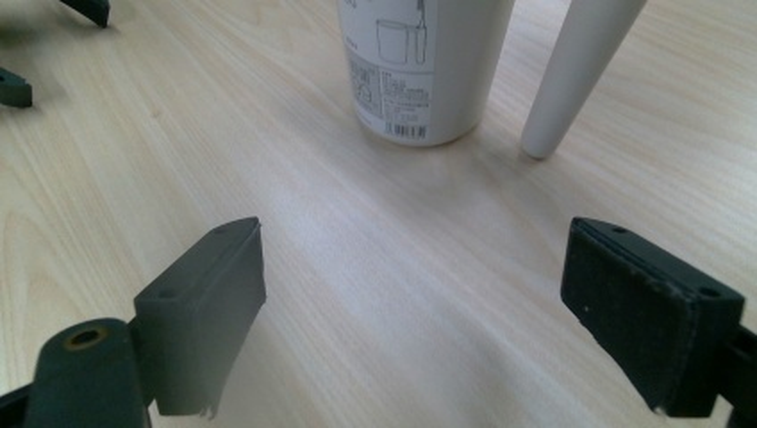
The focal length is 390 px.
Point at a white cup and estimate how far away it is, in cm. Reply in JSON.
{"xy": [422, 43], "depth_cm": 13.9}
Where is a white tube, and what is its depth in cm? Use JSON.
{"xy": [600, 20], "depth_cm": 12.3}
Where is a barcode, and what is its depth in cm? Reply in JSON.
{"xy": [406, 131], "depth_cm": 17.9}
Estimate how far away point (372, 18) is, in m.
0.137
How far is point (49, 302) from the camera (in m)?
0.160
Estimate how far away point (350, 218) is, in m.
0.174
